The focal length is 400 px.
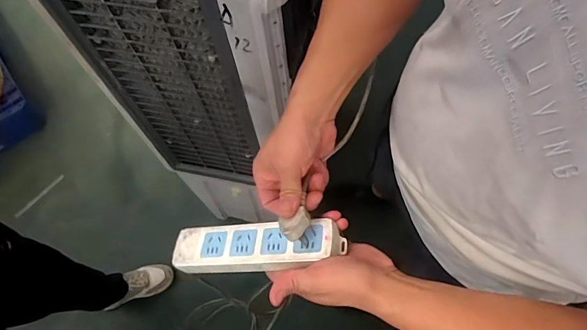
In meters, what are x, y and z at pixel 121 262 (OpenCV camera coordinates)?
(-0.623, 0.355, 1.436)

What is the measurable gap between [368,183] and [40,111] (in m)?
1.50

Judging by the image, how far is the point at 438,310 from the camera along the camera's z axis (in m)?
0.39

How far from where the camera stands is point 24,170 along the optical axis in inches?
72.86

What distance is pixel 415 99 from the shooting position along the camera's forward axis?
38.9 centimetres

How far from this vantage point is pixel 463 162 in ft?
1.10

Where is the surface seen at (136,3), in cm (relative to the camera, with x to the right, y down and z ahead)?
(-20.7, -21.4, 52.4)

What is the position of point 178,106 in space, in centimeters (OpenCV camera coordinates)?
(-21.7, -11.0, 75.0)

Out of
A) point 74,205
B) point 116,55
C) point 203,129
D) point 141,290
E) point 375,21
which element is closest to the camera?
point 375,21

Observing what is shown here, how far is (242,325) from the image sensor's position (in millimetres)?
1372

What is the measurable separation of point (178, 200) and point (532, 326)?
119.2cm

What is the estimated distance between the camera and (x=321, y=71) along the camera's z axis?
0.43 m

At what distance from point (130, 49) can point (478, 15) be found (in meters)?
0.53

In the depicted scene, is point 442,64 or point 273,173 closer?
point 442,64

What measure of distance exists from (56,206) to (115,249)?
20.16 inches

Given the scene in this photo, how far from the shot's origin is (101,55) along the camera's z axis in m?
0.65

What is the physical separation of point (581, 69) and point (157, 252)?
1.44 metres

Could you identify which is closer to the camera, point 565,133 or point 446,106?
point 565,133

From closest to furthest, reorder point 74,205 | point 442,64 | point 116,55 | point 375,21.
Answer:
point 442,64
point 375,21
point 116,55
point 74,205

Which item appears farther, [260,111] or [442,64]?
[260,111]

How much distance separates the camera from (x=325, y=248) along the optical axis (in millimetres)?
440

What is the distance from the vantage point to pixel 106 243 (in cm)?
136.4

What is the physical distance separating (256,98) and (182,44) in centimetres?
13.9
